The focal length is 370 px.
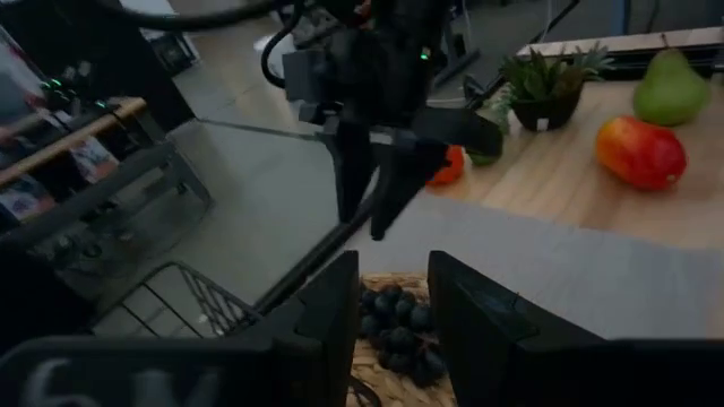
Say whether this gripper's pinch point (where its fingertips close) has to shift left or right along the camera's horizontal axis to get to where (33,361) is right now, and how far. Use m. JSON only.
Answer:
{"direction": "left", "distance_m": 0.040}

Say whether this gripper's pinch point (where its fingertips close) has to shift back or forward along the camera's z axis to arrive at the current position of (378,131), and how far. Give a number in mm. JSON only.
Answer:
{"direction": "forward", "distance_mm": 182}

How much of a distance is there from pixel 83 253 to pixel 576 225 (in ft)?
9.64

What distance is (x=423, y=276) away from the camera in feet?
1.30

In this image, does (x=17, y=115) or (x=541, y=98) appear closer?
(x=541, y=98)

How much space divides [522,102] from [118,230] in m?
3.00

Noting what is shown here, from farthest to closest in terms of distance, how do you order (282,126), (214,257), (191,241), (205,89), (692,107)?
(205,89) > (282,126) > (191,241) > (214,257) > (692,107)

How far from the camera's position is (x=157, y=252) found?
242.8cm

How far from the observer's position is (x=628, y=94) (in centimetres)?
55.0

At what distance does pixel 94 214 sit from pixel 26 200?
392mm

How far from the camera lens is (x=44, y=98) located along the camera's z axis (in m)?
2.39

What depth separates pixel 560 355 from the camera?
50mm

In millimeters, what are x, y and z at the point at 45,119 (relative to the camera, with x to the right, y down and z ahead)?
(-2093, -574, 2379)

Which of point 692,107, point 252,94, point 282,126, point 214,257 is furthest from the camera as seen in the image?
point 252,94

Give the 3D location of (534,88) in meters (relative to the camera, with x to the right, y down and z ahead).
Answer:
(0.234, -0.163, 0.501)

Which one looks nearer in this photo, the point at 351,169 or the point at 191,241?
the point at 351,169

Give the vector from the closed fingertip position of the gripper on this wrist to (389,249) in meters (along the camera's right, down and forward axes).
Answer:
(0.022, 0.035, 0.354)

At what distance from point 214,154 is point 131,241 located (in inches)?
44.90

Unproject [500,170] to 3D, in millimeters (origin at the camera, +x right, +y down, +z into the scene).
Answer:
(191, -51, 513)

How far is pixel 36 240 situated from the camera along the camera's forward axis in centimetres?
212.5

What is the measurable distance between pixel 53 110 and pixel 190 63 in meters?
1.96

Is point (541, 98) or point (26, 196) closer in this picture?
point (541, 98)

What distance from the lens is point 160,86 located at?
3.38 metres

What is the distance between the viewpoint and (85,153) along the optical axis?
2405 millimetres

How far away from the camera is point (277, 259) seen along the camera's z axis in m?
1.95

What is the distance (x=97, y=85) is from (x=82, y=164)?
2.794 feet

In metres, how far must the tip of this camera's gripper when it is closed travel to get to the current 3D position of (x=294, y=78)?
0.18
